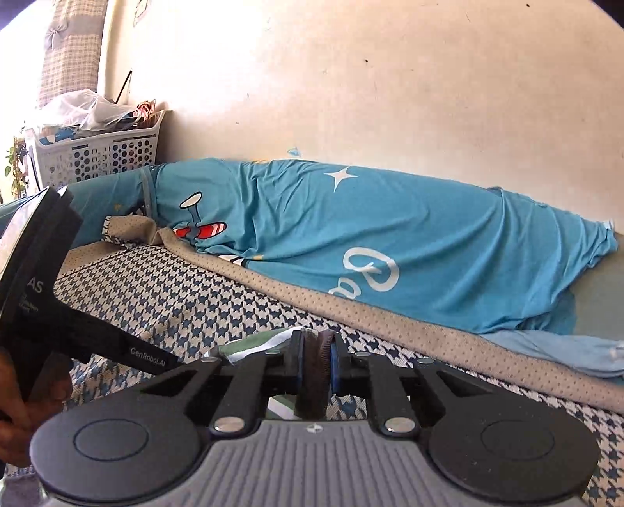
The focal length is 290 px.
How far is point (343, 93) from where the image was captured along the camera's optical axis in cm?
40.7

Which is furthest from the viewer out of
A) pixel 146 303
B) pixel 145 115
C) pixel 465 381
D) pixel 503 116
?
pixel 145 115

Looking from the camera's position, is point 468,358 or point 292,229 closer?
point 468,358

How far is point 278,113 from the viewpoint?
488 mm

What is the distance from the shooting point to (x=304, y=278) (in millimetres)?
391

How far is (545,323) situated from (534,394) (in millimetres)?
78

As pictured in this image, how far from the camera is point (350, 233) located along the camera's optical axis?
1.180 feet

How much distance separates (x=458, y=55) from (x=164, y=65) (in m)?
0.83

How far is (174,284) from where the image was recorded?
16.62 inches

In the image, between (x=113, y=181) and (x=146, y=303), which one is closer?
(x=146, y=303)

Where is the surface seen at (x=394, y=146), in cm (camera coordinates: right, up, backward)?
(11.8, 18.4, -39.2)

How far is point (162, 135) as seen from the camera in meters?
0.73

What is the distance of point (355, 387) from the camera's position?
89 millimetres

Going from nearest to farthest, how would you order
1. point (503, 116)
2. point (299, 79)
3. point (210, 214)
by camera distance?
point (503, 116), point (299, 79), point (210, 214)

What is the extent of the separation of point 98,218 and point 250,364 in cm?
65.2

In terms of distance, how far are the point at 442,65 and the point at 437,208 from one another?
222 mm

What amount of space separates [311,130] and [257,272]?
260 mm

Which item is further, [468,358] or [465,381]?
[468,358]

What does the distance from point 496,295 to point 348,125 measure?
331 millimetres

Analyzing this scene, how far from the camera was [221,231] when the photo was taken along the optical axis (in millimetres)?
505

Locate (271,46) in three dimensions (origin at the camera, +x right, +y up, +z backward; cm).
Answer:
(-8.4, 44.0, -44.4)

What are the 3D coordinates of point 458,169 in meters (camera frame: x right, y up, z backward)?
(0.198, 0.139, -0.349)

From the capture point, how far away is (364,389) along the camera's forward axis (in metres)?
0.09
